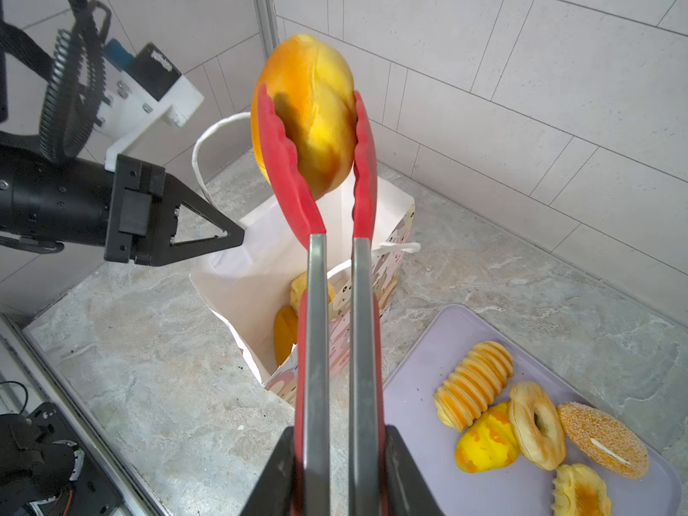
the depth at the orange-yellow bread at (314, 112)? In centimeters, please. 12.7 centimeters.
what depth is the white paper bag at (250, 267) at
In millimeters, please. 314 millimeters.
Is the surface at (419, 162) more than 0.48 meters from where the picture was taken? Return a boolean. True
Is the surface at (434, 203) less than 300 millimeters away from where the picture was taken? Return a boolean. False
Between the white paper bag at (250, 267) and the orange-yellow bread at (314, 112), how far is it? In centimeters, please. 21.8 centimeters.
